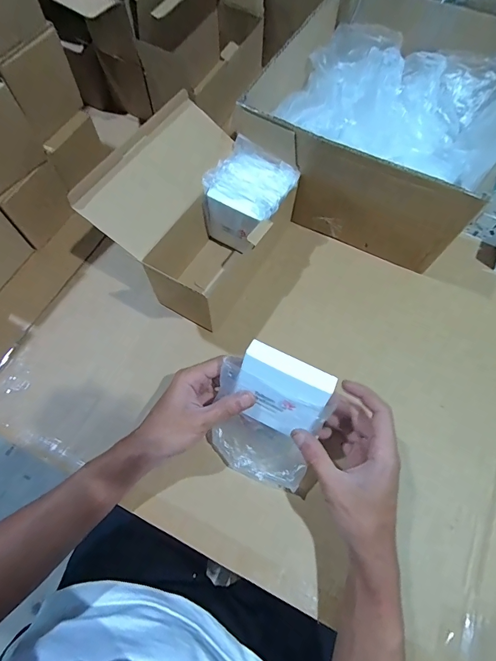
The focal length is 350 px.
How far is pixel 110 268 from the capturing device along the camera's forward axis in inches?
19.25

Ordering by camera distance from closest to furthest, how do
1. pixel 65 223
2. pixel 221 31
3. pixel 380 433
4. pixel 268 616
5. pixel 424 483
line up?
pixel 380 433
pixel 424 483
pixel 268 616
pixel 65 223
pixel 221 31

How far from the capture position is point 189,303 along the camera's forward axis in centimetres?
43.6

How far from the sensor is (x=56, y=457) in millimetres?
400

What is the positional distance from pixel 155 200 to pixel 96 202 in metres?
0.08

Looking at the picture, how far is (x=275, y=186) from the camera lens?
0.44 m

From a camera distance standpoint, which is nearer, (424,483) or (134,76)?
(424,483)

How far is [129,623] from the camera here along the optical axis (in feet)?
1.21

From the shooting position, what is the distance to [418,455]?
41.7cm

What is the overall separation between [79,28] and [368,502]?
70.6cm

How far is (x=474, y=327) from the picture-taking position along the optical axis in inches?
18.49

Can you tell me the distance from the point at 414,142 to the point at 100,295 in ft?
1.59

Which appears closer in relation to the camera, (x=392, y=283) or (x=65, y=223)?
(x=392, y=283)

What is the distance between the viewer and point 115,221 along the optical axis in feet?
1.37

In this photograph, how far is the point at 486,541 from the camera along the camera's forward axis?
0.38 meters

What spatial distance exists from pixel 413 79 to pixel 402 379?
0.40 m

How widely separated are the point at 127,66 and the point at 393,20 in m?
0.41

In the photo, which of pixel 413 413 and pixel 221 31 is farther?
pixel 221 31

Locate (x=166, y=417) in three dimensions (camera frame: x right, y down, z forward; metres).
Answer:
(-0.081, 0.087, 0.349)

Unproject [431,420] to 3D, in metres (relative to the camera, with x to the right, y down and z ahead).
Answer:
(0.224, 0.109, 0.427)

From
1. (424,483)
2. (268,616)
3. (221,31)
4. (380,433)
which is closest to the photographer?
(380,433)

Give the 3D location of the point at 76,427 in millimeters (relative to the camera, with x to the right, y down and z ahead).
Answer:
(-204, 115, 416)

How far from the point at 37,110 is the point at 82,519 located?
474mm
